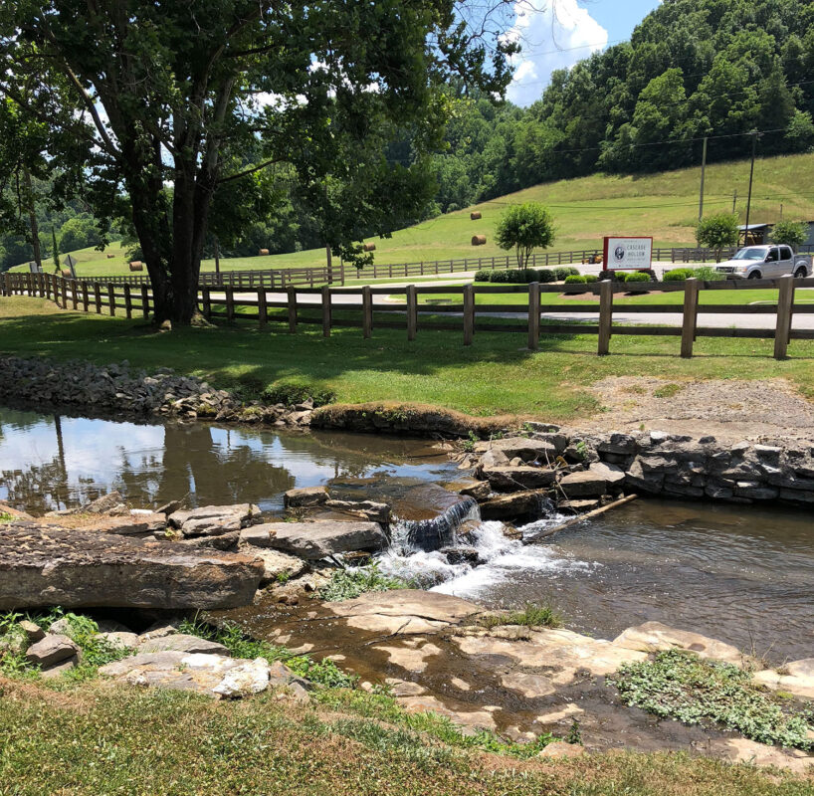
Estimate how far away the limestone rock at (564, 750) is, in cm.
378.6
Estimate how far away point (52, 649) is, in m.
4.344
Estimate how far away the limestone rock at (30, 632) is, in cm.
455.9
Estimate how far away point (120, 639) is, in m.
4.918
